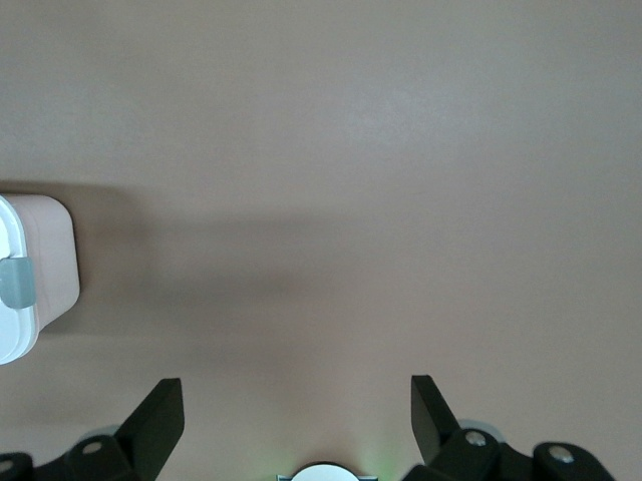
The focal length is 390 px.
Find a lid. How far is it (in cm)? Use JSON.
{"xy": [18, 330], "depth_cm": 50.2}
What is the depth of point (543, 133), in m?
0.57
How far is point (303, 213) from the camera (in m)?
0.61
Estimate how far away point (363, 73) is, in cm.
56.5
